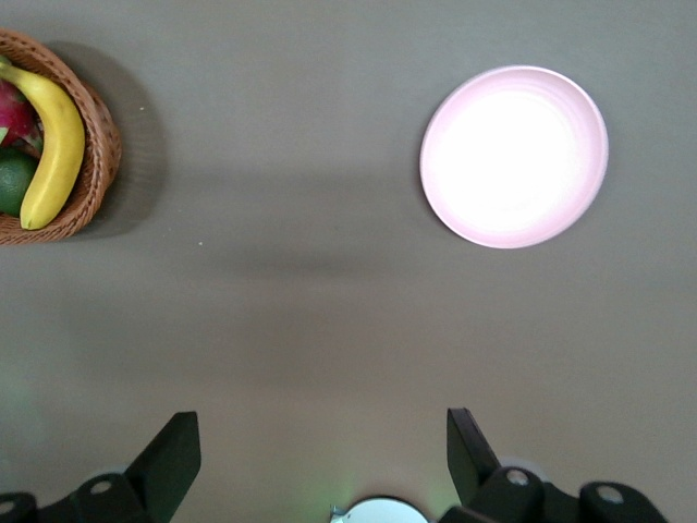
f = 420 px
the pink plate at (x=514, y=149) side relative to gripper (left/right) ... right
forward end effector travel left to the pink plate ... 13 inches
